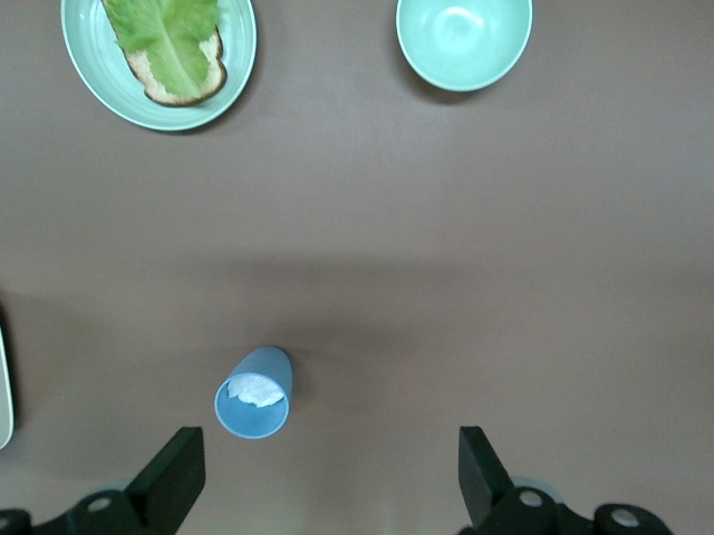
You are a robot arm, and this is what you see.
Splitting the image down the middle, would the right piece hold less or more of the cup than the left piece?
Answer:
less
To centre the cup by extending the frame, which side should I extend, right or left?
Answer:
left
